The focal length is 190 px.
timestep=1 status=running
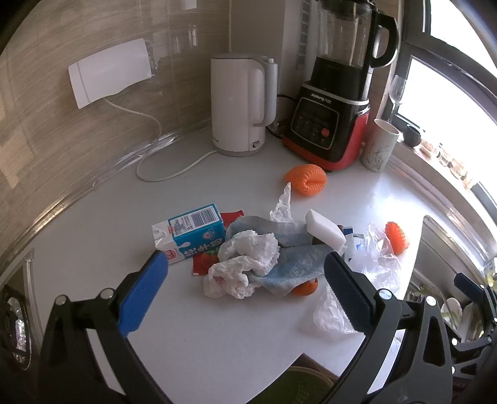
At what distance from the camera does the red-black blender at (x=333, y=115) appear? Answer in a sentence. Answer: It's about 36.3 cm away.
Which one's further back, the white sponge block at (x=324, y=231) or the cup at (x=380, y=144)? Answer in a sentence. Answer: The cup, it's more distant.
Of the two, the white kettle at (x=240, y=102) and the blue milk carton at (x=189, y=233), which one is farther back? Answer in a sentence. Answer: That would be the white kettle.
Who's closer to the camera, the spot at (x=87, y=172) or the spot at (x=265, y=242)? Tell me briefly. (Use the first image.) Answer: The spot at (x=265, y=242), I think.
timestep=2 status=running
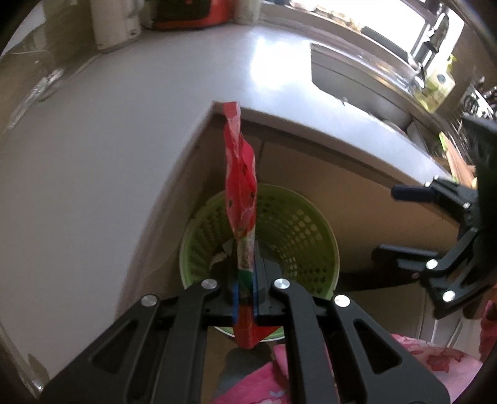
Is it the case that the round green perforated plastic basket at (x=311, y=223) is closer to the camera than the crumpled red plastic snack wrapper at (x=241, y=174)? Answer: No.
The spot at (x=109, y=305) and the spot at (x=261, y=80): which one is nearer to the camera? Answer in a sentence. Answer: The spot at (x=109, y=305) is closer.
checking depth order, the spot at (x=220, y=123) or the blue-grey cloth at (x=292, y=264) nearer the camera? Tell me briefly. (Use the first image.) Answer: The blue-grey cloth at (x=292, y=264).
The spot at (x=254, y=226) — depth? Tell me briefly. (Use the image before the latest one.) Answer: Around 28.6 cm.
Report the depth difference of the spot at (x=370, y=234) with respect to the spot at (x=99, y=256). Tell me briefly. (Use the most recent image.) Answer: by 29.1 cm
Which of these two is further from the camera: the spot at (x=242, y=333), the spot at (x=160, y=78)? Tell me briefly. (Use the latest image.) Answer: Farther: the spot at (x=160, y=78)
